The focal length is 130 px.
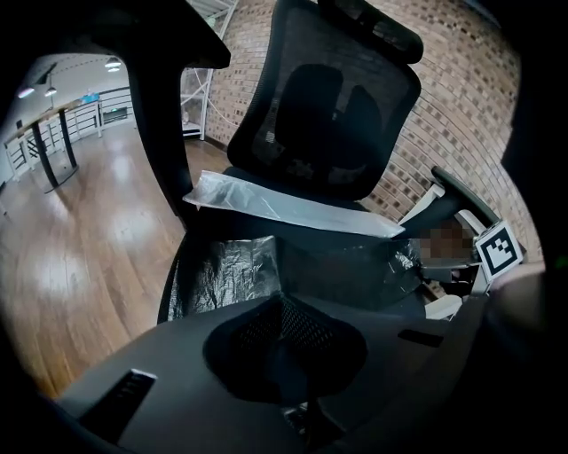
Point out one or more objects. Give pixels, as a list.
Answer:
- mesh backrest (329, 114)

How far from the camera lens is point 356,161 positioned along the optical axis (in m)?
0.353

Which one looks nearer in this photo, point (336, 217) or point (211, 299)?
point (211, 299)

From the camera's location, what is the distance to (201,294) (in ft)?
0.383

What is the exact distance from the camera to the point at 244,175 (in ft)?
1.040

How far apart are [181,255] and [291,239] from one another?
6.11 inches

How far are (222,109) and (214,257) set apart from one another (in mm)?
1833

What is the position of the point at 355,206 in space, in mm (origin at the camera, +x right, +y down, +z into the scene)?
(248, -66, 428)

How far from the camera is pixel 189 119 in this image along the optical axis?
1.428 meters

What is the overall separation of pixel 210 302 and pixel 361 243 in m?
0.295

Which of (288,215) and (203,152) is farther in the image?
(203,152)

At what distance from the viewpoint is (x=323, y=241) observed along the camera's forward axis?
23.5 centimetres

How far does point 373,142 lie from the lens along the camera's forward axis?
0.315 m

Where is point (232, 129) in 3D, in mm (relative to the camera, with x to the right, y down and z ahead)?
(-574, -1076, 1246)

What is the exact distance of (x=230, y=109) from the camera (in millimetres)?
1132

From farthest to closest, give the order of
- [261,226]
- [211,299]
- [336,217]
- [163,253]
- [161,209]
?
[161,209], [163,253], [336,217], [261,226], [211,299]

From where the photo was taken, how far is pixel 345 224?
307 millimetres

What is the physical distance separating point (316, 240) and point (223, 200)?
0.171m
